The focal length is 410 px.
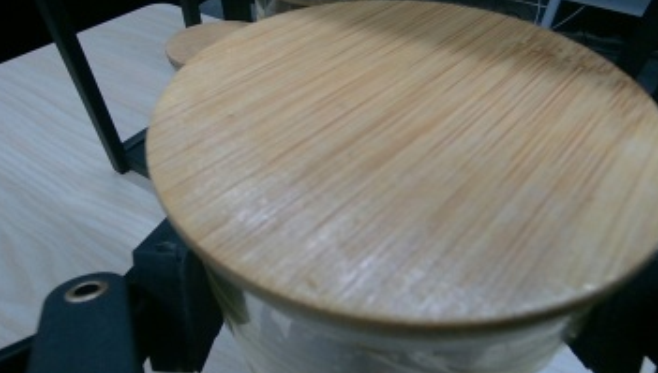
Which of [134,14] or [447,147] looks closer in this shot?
[447,147]

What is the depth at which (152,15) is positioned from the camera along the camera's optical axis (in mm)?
534

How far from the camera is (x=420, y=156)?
6.5cm

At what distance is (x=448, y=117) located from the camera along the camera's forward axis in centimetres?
7.1

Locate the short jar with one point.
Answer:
(199, 40)

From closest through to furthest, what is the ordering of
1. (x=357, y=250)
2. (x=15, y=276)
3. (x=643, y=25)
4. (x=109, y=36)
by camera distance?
(x=357, y=250)
(x=643, y=25)
(x=15, y=276)
(x=109, y=36)

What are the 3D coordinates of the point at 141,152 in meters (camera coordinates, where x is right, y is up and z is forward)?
(-0.144, 0.026, 0.316)

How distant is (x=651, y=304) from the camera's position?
75mm

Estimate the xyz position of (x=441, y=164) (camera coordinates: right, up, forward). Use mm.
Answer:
(18, 4, 63)

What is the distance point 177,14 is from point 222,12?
1159 mm

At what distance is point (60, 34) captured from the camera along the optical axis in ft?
0.79

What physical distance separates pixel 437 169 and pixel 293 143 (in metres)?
0.02

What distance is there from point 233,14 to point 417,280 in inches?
65.79

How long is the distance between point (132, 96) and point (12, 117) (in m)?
0.10

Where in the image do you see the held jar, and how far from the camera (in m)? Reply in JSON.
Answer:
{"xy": [415, 156], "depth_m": 0.065}

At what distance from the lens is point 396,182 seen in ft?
0.20

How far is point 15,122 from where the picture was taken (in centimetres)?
37.0

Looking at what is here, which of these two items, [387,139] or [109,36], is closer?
[387,139]

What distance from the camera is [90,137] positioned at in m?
0.35
